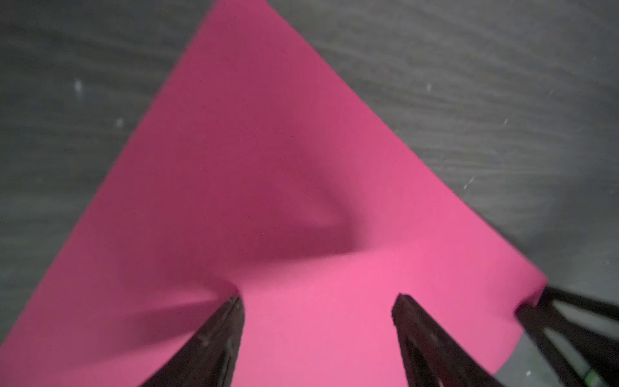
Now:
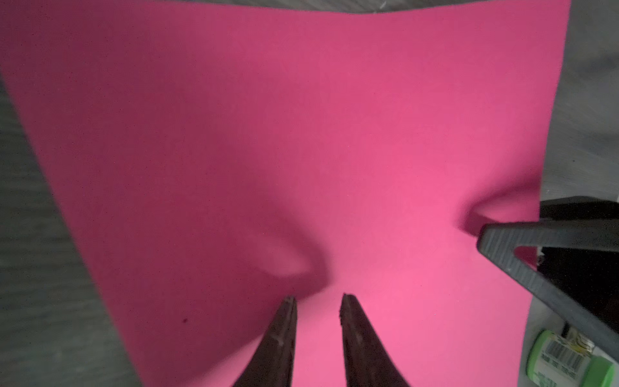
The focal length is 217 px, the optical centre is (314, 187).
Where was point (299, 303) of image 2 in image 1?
moved
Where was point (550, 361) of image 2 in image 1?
out of view
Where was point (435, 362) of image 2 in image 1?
out of view
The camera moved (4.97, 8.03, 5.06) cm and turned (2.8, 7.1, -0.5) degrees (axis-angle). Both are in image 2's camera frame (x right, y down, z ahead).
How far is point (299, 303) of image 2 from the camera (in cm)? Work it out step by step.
Match in image 1: it moved, so can't triangulate
Estimated depth ≈ 9.6 cm
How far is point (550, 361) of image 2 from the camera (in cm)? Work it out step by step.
Match in image 1: out of view, so can't triangulate
Estimated depth ≈ 25.5 cm
